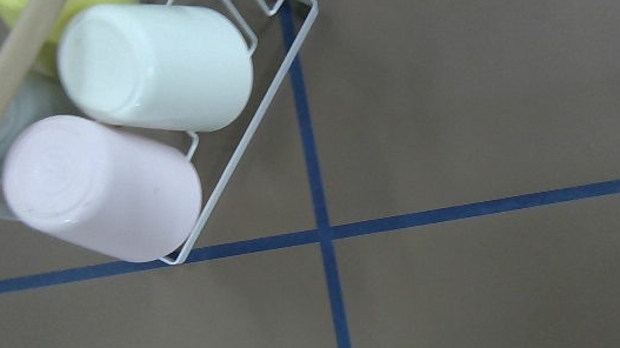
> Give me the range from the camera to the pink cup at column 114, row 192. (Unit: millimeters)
The pink cup at column 114, row 192 sits about 259 mm away.
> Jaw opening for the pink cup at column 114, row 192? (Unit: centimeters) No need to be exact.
Looks like 6 cm.
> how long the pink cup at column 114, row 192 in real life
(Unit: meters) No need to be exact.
around 0.10 m
